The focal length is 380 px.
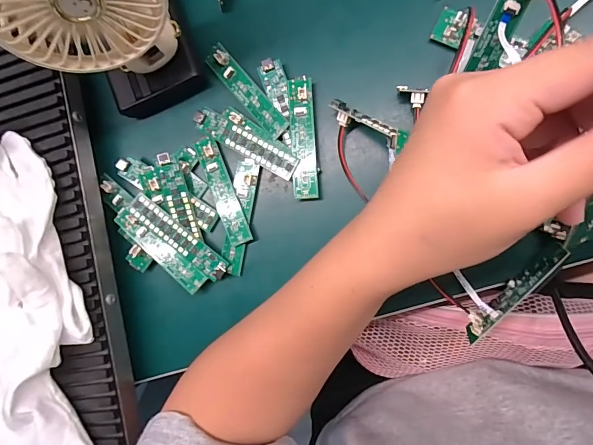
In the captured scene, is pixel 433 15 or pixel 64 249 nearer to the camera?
pixel 433 15

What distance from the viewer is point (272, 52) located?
11.22 inches

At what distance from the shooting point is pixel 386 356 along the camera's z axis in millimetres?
333

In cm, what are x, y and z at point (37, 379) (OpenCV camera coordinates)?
(-17.0, 10.4, 26.9)

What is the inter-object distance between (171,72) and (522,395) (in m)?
0.329

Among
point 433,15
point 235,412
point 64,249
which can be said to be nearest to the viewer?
point 235,412

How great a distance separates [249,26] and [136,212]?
0.530 feet

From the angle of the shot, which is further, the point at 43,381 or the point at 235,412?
the point at 43,381

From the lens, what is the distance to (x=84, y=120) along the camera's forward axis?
0.982ft

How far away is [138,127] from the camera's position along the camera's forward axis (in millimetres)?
312

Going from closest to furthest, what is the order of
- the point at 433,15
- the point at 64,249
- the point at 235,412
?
the point at 235,412 < the point at 433,15 < the point at 64,249

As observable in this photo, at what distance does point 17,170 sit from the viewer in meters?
0.277

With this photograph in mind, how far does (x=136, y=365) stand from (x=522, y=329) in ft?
0.943

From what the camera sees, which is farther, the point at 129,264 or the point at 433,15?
the point at 129,264

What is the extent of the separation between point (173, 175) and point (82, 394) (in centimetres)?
16.7

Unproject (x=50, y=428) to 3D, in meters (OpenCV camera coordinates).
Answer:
(-0.160, 0.134, 0.265)

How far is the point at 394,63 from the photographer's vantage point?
10.34 inches

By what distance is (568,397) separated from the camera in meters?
0.234

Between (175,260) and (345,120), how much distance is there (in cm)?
15.9

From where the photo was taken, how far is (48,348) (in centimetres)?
26.0

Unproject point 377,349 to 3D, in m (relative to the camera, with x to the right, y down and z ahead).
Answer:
(0.071, 0.112, 0.334)

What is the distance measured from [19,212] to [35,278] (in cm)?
5.4

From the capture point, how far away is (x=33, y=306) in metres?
0.263
